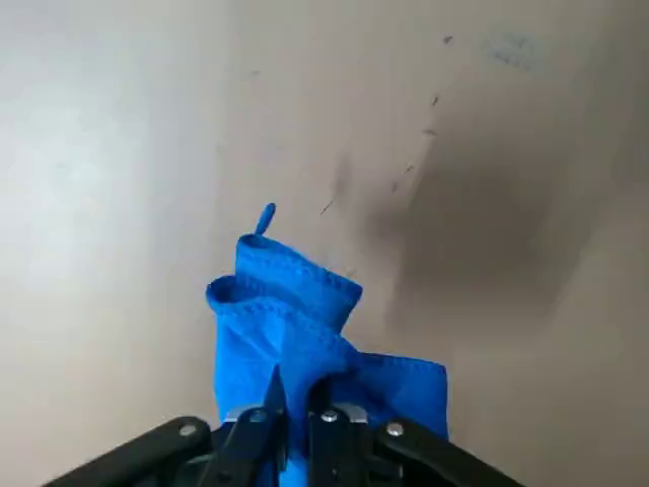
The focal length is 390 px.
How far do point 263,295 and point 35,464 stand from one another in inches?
15.88

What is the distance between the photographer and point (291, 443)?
0.12m

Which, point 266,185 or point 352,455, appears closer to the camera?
point 352,455

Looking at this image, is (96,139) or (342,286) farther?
(96,139)

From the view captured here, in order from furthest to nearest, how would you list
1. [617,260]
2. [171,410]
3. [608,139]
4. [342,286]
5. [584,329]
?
[171,410] → [584,329] → [617,260] → [608,139] → [342,286]

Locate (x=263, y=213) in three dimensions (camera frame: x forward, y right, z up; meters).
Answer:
(0.279, -0.044, 0.022)

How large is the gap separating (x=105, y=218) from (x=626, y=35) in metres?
0.37

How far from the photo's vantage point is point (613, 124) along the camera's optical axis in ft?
0.85

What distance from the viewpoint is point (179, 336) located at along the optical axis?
32.7cm

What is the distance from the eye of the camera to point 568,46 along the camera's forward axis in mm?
242

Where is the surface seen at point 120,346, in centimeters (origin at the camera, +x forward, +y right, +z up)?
(33.1, -17.5, -8.6)

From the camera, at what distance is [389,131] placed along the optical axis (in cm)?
26.2

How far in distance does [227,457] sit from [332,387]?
2.09 inches

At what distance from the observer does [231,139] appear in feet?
0.87

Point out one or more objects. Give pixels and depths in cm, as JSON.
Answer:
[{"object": "blue cloth", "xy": [294, 324], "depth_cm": 13.6}]

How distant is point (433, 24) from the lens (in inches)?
9.38

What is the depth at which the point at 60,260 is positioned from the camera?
300mm
